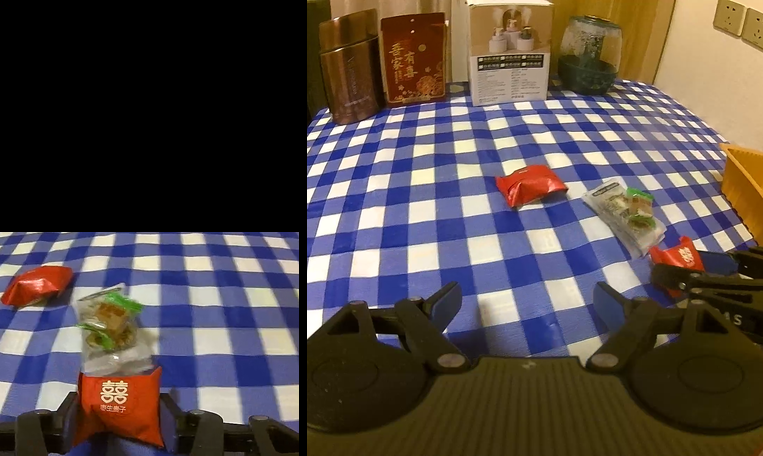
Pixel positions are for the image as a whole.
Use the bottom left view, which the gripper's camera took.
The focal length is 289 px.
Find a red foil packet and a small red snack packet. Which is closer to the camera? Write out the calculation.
Red foil packet: pixel (39, 285), depth ≈ 25.9 cm
Small red snack packet: pixel (119, 406), depth ≈ 12.9 cm
Comparison: 12.9 < 25.9
Closer: small red snack packet
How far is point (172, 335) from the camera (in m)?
0.22
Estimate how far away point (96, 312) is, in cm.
19.5
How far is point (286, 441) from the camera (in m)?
0.07
